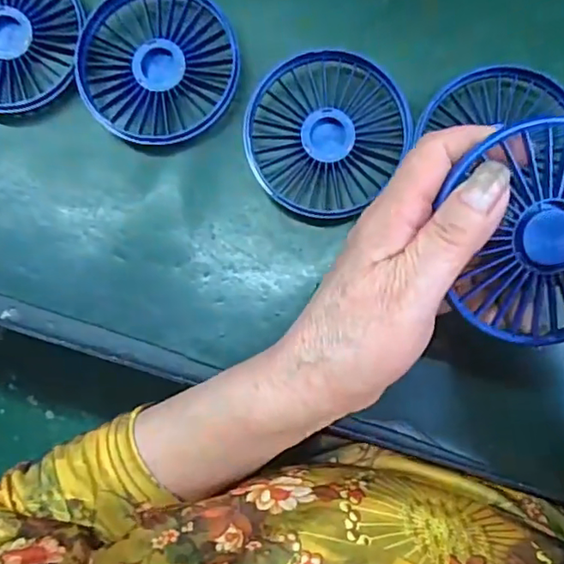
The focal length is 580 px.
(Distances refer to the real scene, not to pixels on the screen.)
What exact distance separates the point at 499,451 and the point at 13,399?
957 mm

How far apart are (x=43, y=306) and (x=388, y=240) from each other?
0.214 m

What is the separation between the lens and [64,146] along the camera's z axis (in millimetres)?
346

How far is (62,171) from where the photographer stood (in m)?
0.344

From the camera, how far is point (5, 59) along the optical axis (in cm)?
34.3

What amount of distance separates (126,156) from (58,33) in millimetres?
82

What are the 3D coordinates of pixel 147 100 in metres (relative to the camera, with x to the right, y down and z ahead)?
(-0.074, -0.100, 0.332)

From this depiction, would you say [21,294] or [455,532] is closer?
[455,532]

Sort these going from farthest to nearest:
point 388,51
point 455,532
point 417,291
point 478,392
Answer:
point 388,51 → point 478,392 → point 455,532 → point 417,291

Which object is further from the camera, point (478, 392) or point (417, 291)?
point (478, 392)

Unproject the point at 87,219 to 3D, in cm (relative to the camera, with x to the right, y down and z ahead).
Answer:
(-11.1, -3.5, 33.7)

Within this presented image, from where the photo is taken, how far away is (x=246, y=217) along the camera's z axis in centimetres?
32.9

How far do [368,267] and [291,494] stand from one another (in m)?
0.108

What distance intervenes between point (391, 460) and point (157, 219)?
0.190 m

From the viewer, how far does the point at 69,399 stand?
1027 millimetres

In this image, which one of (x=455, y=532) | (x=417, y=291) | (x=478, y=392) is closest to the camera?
(x=417, y=291)

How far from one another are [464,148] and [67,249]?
22.5 cm

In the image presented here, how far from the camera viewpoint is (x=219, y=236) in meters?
0.329

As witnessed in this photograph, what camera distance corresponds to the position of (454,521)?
246 millimetres

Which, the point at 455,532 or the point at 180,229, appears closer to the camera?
the point at 455,532

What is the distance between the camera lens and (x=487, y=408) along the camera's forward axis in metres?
0.307

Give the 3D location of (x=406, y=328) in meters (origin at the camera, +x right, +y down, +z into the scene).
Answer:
(0.045, 0.017, 0.208)

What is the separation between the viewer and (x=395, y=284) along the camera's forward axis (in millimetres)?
207
